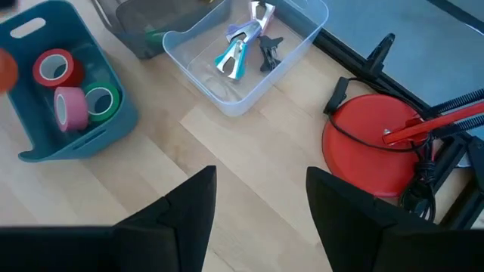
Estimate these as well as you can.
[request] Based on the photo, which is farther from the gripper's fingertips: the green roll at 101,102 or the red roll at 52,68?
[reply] The red roll
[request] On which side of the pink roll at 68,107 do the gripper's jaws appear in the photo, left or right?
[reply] Right
